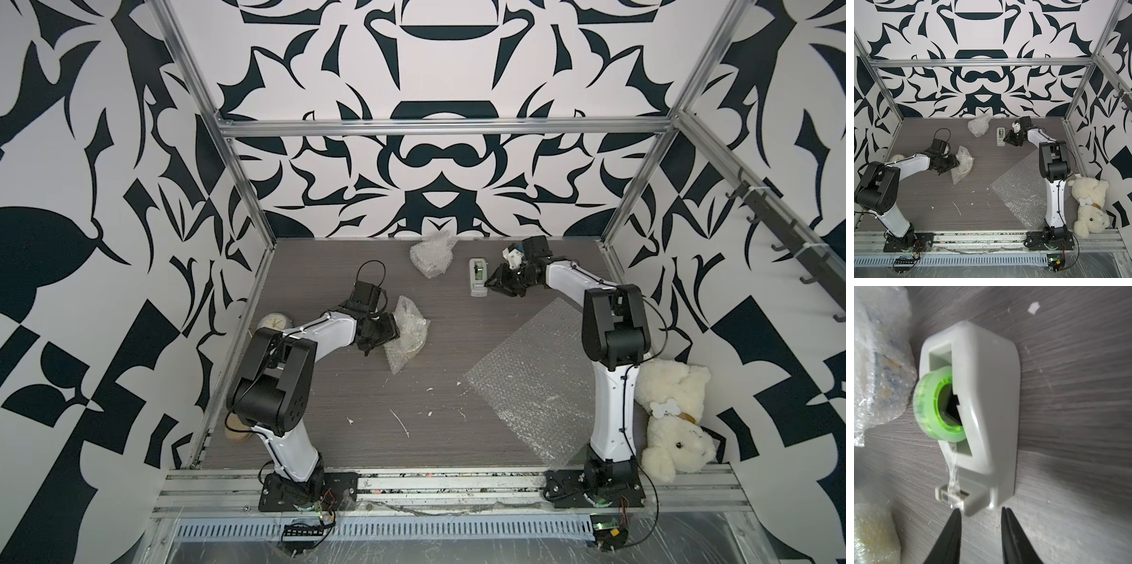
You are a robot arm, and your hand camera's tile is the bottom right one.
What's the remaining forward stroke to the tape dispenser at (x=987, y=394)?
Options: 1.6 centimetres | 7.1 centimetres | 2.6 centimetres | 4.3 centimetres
2.6 centimetres
